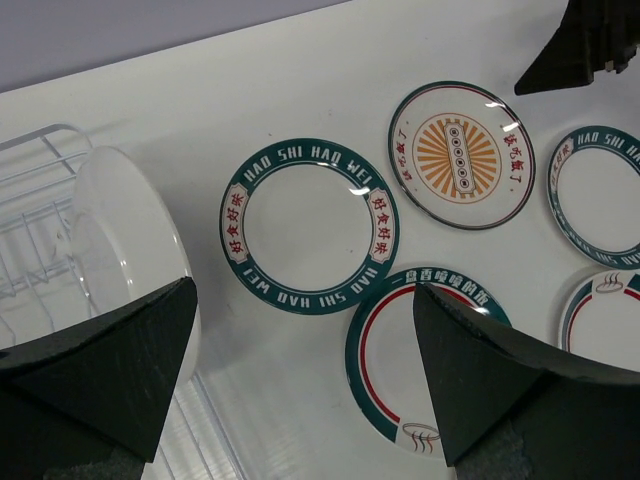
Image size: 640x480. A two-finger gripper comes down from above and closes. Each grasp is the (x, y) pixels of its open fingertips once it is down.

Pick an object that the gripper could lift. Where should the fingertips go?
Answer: [[63, 179], [179, 188]]

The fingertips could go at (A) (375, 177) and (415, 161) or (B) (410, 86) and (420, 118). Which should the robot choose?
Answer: B

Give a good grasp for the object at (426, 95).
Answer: [[431, 79], [444, 114]]

